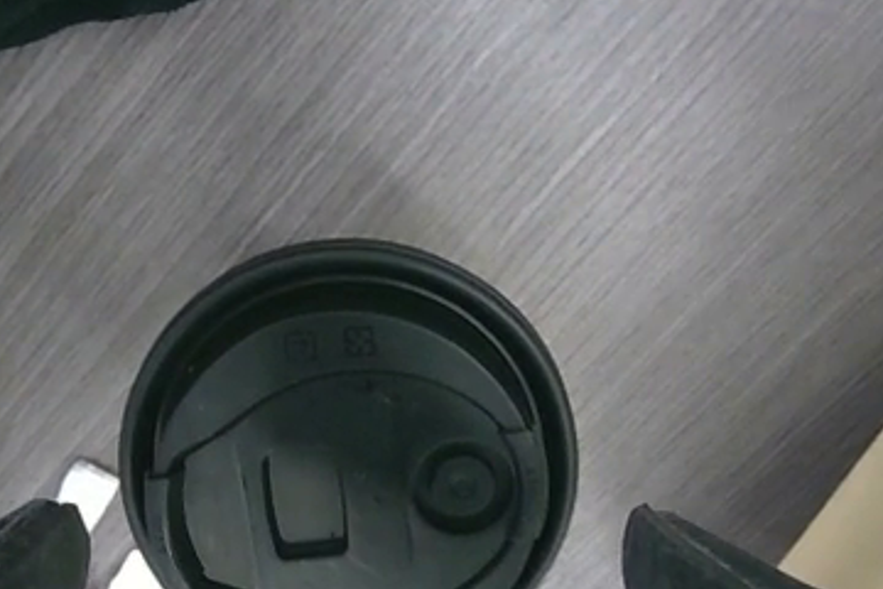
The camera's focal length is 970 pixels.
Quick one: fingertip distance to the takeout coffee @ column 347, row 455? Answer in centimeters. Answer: 2.5 centimeters.
